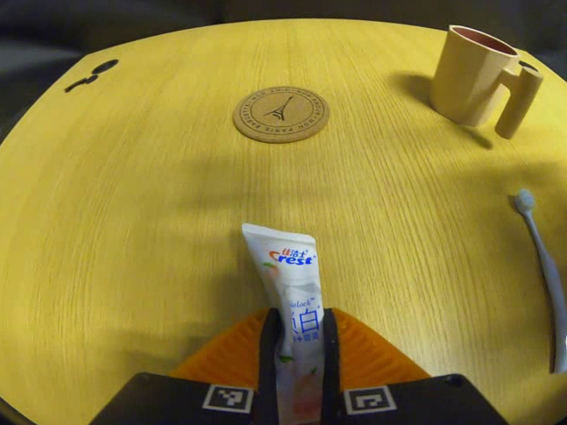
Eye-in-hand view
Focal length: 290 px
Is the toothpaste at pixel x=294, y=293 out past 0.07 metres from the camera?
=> Yes.
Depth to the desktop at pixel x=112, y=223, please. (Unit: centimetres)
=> 19.5 centimetres.
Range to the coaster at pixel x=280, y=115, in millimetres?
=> 243 millimetres.
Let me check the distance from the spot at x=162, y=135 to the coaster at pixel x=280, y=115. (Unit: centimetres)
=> 11.6 centimetres.
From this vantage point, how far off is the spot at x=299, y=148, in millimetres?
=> 224 millimetres.
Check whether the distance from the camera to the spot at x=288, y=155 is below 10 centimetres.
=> No.
